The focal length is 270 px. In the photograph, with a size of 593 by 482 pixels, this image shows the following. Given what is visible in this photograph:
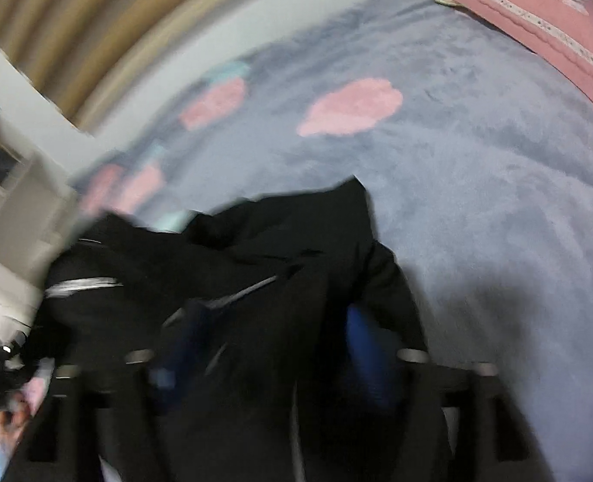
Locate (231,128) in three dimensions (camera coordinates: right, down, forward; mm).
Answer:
(-118, -210, 453)

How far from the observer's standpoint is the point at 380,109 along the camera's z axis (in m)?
0.28

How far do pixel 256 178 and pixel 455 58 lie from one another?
0.34m

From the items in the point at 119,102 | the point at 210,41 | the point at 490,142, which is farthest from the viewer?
the point at 119,102

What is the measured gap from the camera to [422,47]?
301 mm

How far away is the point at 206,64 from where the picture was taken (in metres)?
0.62

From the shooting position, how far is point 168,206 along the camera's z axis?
0.41m

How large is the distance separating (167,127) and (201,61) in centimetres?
22.3

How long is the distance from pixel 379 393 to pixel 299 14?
2.580 ft

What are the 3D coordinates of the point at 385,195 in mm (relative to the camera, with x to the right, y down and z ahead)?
(79, -40, 225)

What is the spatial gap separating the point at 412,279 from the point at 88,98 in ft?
3.35

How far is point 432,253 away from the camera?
0.589 ft

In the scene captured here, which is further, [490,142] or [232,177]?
[232,177]

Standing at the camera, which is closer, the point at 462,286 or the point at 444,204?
the point at 462,286

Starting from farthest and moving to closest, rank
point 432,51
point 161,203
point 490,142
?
point 161,203 → point 432,51 → point 490,142

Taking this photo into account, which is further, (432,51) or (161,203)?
(161,203)

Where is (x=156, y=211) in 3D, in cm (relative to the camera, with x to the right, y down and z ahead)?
(-25.1, -5.2, 42.9)

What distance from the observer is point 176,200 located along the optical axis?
16.10 inches

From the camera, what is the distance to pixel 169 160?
0.53 m

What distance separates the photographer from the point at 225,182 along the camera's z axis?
0.36 metres

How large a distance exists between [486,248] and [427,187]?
0.249 feet

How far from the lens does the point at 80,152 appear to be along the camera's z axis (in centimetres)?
77.6

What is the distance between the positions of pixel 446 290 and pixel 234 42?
76.8cm
